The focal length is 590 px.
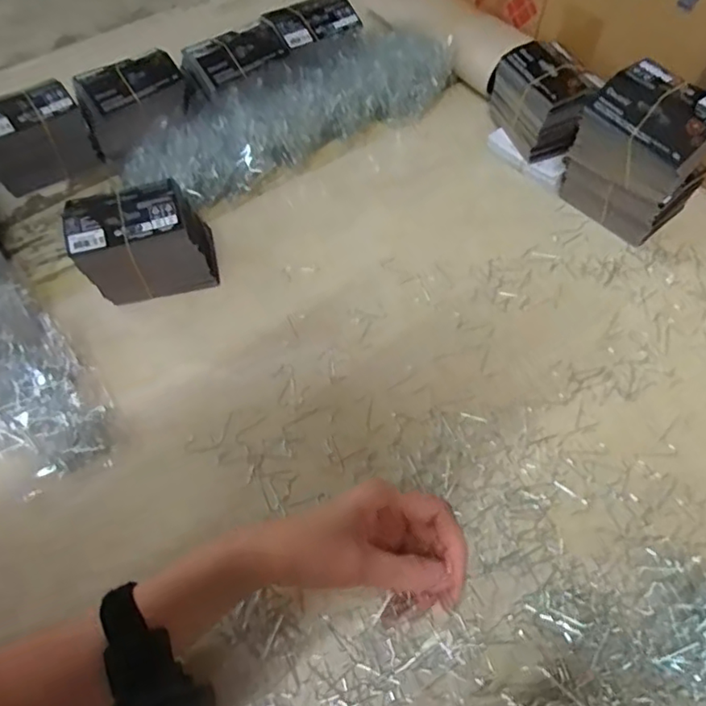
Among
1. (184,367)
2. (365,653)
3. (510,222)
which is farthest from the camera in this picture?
(510,222)

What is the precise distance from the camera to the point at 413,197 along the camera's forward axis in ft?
2.04

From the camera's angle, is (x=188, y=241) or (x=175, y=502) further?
(x=188, y=241)

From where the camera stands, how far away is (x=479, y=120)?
0.67 m

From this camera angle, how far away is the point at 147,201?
516 millimetres

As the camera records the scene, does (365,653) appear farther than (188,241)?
No

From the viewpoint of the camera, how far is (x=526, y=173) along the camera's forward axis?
2.070 feet

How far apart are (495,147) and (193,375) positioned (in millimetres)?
406

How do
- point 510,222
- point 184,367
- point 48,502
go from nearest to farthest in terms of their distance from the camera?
point 48,502, point 184,367, point 510,222

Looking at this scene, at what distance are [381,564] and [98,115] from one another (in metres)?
0.54

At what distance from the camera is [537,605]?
0.41m

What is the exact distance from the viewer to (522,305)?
0.55 m

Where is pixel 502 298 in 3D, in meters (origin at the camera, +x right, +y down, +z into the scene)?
(0.140, -0.051, 0.550)

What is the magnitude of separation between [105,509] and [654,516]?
1.364 feet

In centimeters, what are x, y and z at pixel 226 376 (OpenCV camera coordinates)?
(-11.0, 2.1, 50.9)

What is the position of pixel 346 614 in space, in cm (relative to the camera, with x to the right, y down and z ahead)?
(-0.4, 18.2, 41.0)

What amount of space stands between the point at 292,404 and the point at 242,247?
0.18 meters

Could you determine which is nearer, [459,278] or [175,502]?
[175,502]

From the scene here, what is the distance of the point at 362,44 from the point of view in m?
0.67

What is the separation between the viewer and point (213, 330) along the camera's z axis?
21.13 inches

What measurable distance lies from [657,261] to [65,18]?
0.82 metres

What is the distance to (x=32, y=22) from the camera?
2.607ft

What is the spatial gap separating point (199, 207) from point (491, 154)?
1.048 ft
